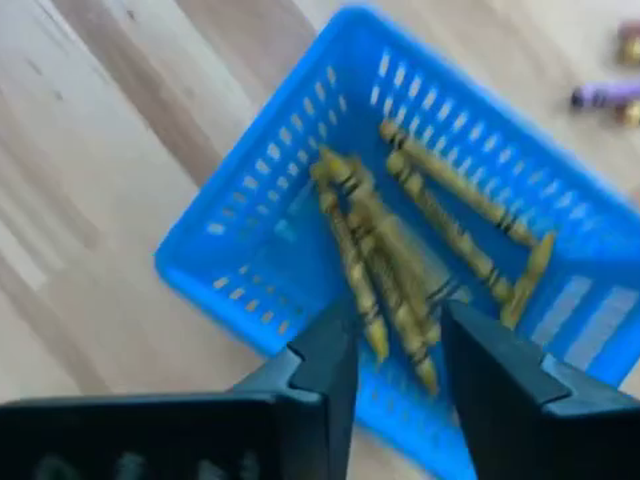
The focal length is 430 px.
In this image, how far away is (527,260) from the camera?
0.18 metres

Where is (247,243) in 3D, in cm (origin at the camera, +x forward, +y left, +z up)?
(19.1, 3.0, -0.1)

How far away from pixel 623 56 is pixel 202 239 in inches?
8.09

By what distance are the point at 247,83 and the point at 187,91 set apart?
27 mm

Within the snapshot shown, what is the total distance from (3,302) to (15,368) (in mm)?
31

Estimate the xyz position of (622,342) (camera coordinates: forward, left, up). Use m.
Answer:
(0.140, -0.106, -0.036)

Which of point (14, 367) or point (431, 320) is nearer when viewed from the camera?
point (431, 320)

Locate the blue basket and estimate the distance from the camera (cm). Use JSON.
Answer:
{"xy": [243, 254], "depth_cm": 19.1}

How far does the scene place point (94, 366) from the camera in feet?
0.68

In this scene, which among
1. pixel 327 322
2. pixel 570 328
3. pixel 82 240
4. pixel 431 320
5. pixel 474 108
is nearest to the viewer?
pixel 327 322

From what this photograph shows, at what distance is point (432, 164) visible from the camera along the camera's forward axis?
0.19 metres

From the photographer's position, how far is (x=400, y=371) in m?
0.19

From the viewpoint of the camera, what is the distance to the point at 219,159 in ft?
0.67

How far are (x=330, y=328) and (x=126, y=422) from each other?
0.05 meters

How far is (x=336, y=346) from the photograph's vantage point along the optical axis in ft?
0.25

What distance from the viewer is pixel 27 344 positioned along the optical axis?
21.0 centimetres

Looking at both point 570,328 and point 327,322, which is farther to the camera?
point 570,328

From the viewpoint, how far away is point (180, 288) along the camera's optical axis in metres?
0.15
